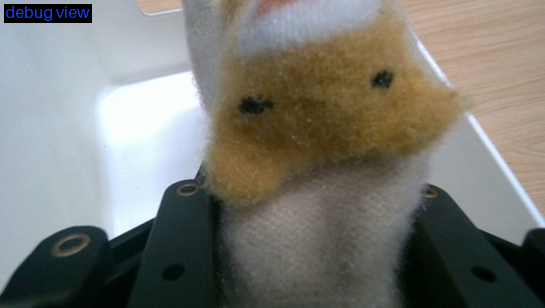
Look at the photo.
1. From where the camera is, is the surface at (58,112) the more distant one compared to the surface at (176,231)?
yes
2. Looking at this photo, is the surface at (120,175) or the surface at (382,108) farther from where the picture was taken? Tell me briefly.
It would be the surface at (120,175).
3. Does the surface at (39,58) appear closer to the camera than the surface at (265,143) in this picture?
no
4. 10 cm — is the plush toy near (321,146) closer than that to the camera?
yes
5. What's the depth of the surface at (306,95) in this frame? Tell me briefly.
5.7 cm from the camera.
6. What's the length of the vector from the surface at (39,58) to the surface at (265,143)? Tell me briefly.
Approximately 17.9 cm.
